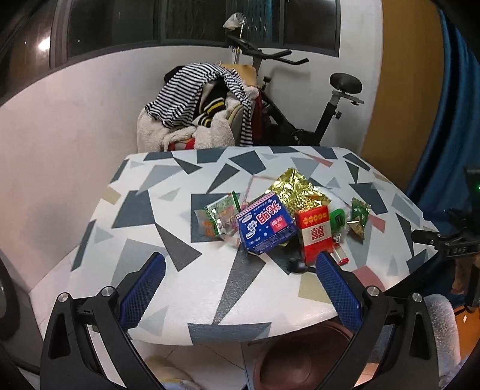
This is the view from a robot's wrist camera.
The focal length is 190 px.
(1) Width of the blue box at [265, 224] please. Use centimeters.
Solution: 8.7
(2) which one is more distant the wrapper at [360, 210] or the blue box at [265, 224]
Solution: wrapper
